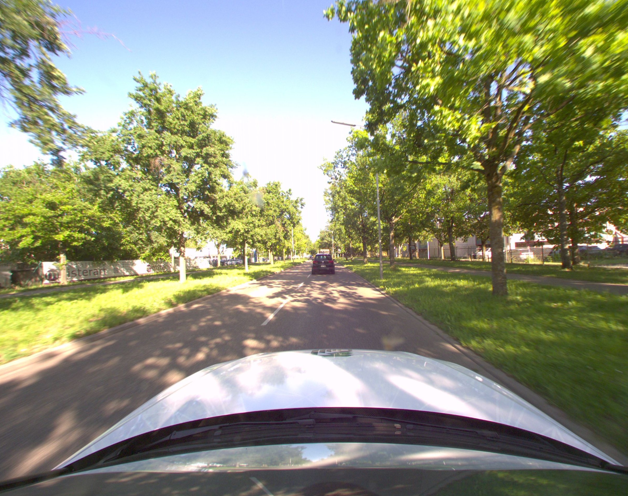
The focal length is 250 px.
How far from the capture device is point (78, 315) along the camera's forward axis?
748 cm

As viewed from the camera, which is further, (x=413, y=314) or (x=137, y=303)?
(x=137, y=303)

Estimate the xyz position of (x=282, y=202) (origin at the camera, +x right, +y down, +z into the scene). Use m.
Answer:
(-4.26, -6.25, 35.60)

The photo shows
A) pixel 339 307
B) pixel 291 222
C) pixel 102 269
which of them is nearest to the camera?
pixel 339 307

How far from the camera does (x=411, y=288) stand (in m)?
9.05

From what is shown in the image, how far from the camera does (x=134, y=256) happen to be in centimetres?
3037

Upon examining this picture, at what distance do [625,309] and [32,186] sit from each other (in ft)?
95.0

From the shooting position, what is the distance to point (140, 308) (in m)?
7.66

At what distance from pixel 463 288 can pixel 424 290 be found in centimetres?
133

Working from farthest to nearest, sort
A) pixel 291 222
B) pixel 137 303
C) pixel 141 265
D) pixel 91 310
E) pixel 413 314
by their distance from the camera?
1. pixel 291 222
2. pixel 141 265
3. pixel 137 303
4. pixel 91 310
5. pixel 413 314

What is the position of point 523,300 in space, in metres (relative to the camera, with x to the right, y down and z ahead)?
(5.34, 1.32, 6.09)

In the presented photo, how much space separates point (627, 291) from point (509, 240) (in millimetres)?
41621

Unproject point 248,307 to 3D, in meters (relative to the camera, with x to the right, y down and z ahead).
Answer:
(-2.04, 1.84, 8.10)

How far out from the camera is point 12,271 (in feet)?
64.8

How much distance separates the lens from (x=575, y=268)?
12.9 metres

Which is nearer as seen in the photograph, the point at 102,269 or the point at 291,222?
the point at 102,269

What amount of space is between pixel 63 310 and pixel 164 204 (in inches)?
313

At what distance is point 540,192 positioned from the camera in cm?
1402

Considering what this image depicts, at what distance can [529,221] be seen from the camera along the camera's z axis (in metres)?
17.3

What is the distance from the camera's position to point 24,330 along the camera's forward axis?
6.10 m

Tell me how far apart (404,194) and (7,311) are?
17414mm

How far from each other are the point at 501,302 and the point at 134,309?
9713mm

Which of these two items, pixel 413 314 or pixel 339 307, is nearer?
pixel 413 314
